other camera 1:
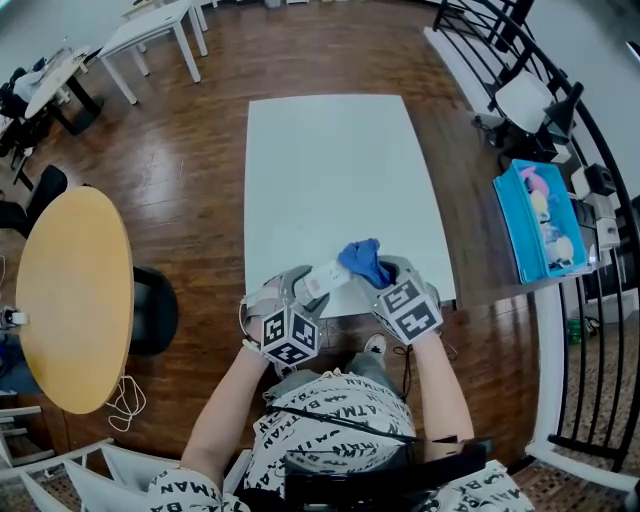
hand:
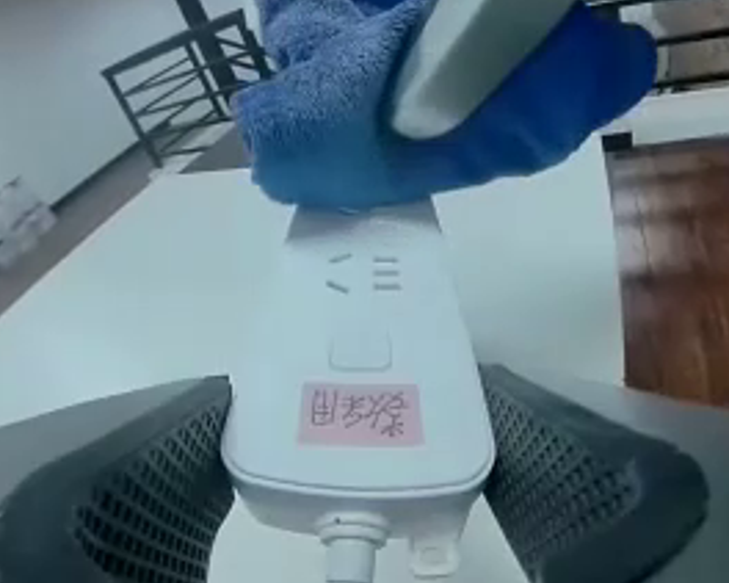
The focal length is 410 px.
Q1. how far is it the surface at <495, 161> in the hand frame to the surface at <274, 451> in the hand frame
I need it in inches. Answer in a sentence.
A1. The surface at <274, 451> in the hand frame lies at a distance from the surface at <495, 161> in the hand frame of about 4.3 inches.

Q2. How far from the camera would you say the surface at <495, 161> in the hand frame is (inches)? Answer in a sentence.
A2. Seen from the camera, the surface at <495, 161> in the hand frame lies at a depth of 5.3 inches.

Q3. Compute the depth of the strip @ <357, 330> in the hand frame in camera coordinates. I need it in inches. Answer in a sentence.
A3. The strip @ <357, 330> in the hand frame is at a depth of 4.3 inches.

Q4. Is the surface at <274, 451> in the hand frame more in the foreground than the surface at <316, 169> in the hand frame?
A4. yes

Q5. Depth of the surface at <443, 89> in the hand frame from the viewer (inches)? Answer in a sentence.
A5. Looking through the camera, the surface at <443, 89> in the hand frame is about 4.3 inches away.

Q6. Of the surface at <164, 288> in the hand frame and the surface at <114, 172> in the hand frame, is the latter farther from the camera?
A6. yes

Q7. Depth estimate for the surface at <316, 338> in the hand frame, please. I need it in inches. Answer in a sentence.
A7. In camera coordinates, the surface at <316, 338> in the hand frame has a depth of 4.3 inches.

